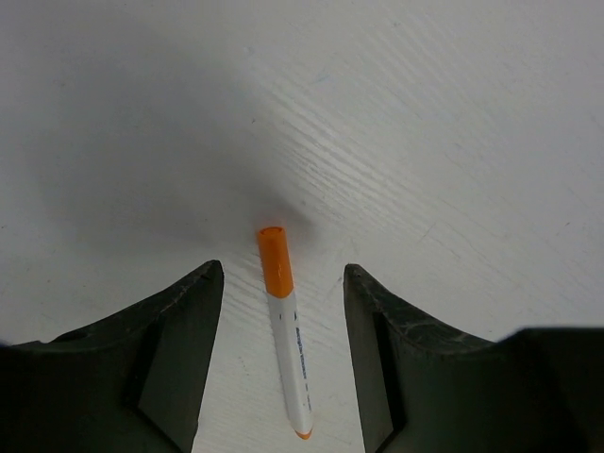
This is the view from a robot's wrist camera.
gripper opening for the orange cap at pixel <271, 238>: 12 mm
the orange cap at pixel <271, 238> longest dimension: 32 mm
lens-to-orange cap at pixel <271, 238> distance: 162 mm
